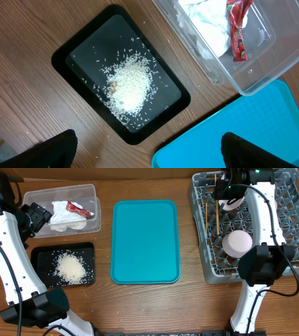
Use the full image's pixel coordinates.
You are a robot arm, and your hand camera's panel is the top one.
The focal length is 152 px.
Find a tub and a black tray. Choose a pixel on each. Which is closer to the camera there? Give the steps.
Tub: pixel (252, 79), depth ≈ 39.0 cm
Black tray: pixel (61, 61), depth ≈ 34.4 cm
Compare the depths: 34.4 < 39.0
Answer: black tray
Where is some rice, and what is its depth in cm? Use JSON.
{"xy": [128, 86], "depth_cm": 36.8}
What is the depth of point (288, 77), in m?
0.396
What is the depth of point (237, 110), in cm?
40.3
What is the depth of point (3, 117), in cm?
36.2
